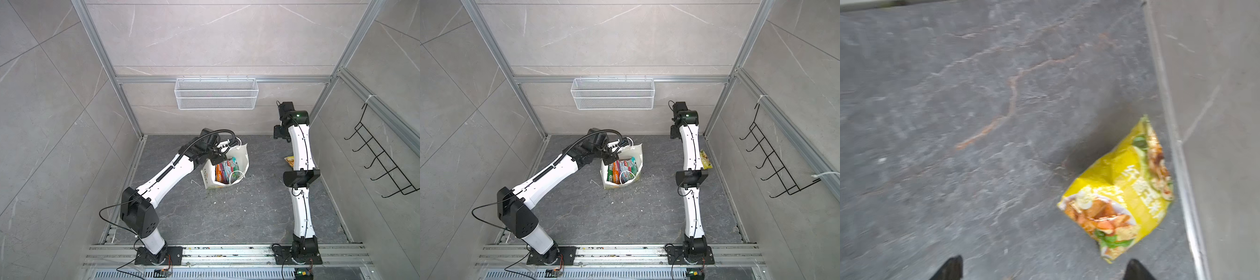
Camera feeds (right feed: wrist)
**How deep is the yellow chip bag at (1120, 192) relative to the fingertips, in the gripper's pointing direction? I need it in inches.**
5.8 in

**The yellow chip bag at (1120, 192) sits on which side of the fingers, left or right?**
right

